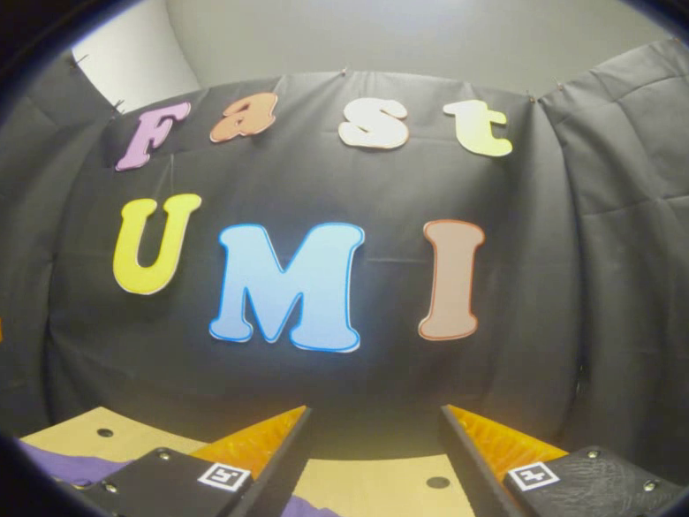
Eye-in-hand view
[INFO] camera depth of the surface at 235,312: 26.2 in
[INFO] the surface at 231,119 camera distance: 34.9 in
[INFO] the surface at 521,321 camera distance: 25.5 in
